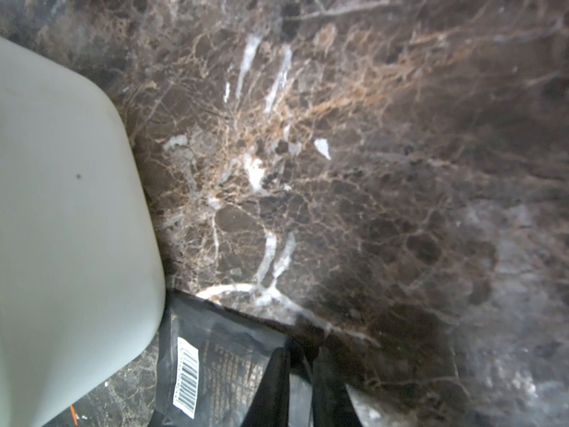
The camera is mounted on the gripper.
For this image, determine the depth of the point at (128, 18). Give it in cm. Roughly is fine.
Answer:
13 centimeters
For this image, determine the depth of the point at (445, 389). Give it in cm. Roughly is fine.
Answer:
8 centimeters
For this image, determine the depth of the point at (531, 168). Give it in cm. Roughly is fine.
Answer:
7 centimeters
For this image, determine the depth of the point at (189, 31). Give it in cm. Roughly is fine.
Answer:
11 centimeters
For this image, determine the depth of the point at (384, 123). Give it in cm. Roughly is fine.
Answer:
8 centimeters
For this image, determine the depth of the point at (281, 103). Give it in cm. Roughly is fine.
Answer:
10 centimeters
